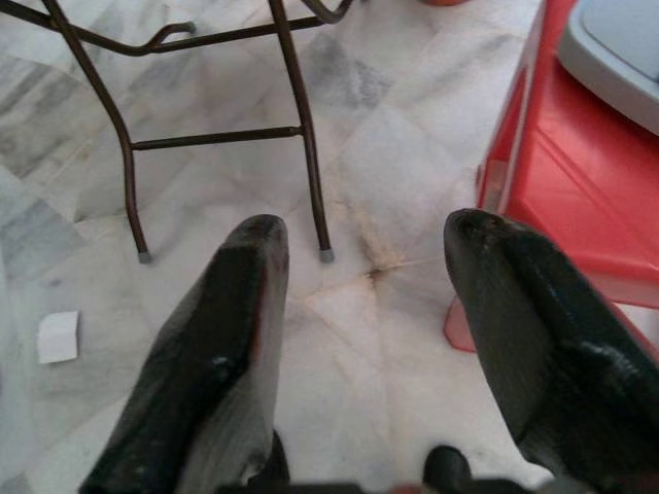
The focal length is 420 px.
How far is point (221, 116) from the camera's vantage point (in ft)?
3.103

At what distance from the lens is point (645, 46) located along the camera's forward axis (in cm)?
22.4

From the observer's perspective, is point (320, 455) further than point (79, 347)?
No

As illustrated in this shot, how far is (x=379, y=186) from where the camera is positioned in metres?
0.790

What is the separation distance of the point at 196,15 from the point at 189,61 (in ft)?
0.499

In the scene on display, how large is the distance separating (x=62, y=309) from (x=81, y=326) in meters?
0.077

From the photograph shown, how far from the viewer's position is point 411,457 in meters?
0.641

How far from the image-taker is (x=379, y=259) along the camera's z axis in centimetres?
74.6

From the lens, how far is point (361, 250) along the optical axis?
76.0 cm

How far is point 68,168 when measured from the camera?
1.060 meters

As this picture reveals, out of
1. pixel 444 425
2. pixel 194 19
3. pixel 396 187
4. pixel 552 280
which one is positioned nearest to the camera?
pixel 552 280

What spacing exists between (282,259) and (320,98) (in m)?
0.858

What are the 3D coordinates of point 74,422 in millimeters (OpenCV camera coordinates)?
(-510, 352, 842)

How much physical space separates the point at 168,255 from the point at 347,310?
0.408 meters

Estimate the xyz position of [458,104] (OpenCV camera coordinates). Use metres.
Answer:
(0.248, -0.272, 0.795)

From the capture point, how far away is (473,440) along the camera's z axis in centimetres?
62.4

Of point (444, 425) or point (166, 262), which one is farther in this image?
point (166, 262)

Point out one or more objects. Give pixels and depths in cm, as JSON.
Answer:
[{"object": "red stool", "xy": [577, 185], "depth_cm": 25.3}]
